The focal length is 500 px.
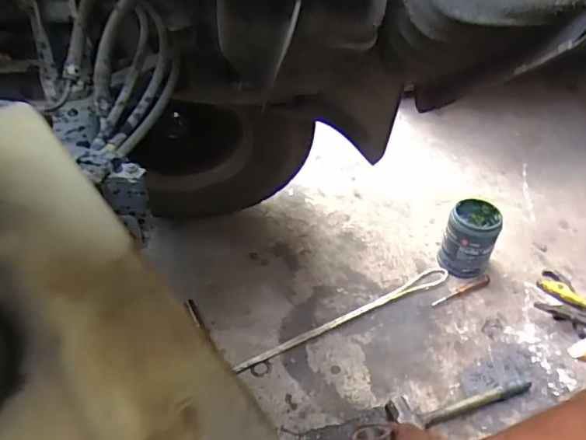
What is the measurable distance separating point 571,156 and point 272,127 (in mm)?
1200

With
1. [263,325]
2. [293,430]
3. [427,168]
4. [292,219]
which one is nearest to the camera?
[293,430]

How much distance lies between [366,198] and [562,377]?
0.720m

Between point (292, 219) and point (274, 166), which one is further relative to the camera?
point (292, 219)

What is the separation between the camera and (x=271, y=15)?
0.427 metres

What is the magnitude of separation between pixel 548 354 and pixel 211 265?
2.807 feet

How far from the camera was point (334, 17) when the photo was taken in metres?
0.428

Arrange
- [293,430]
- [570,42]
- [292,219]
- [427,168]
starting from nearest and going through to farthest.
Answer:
[570,42] → [293,430] → [292,219] → [427,168]

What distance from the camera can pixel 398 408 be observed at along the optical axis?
104.0cm

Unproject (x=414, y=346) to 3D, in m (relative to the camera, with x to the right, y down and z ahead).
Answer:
(0.290, 0.302, 1.202)

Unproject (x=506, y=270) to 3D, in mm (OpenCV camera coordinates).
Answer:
(581, 136, 1371)

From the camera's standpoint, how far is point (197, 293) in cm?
127.5

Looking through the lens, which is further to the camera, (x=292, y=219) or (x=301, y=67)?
(x=292, y=219)

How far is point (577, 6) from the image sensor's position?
15.92 inches

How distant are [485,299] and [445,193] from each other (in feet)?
1.360

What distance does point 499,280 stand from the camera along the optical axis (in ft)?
4.411

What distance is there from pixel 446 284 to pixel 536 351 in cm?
26.1

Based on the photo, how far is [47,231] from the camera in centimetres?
13.0

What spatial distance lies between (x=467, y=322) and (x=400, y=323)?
0.552 feet

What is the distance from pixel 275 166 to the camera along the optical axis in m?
1.312

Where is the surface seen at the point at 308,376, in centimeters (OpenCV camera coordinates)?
(3.4, 35.0, 112.5)

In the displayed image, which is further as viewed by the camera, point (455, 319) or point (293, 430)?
point (455, 319)

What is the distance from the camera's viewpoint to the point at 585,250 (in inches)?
56.27
